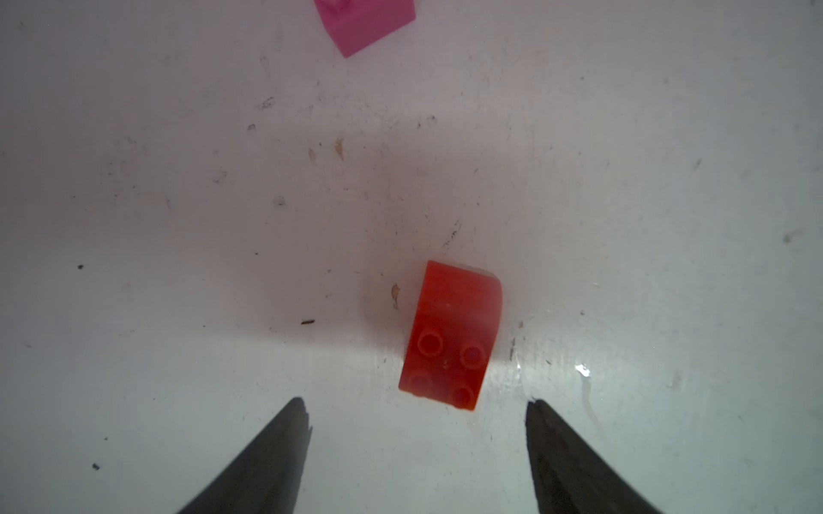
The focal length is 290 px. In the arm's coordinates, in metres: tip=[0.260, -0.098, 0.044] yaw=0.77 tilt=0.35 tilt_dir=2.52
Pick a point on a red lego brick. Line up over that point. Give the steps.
Red lego brick: pixel (455, 325)
Going straight down, the gripper lands at: (414, 390)
Offset right in the picture: about 0.015 m
Offset up in the picture: about 0.024 m
Picture right, in the arm's axes = (cos(yaw), sin(yaw)) = (cos(0.77), sin(0.77)) = (0.718, 0.696)
Picture up, in the arm's axes = (-sin(yaw), cos(yaw)) = (-0.696, 0.718)
Move = offset right * picture right + offset up * picture up = 0.015 * (0.718, 0.696) + 0.024 * (-0.696, 0.718) = (-0.006, 0.028) m
Goal = tip + move = (0.260, -0.098) + (-0.006, 0.028) = (0.254, -0.070) m
Distance to move = sqrt((-0.006)^2 + 0.028^2) = 0.029 m
Lined up to begin with (within 0.02 m)? 0.029 >= 0.02, so no
